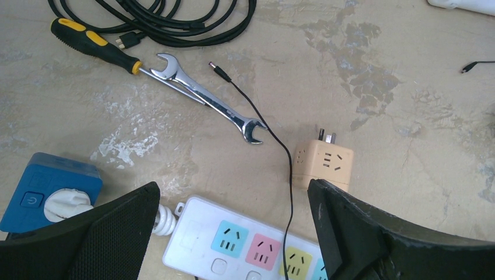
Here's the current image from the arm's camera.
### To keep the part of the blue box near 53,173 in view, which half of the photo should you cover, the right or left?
right

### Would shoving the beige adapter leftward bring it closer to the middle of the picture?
yes

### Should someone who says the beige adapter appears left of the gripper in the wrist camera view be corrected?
yes

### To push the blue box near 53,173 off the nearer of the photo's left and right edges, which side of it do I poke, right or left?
right

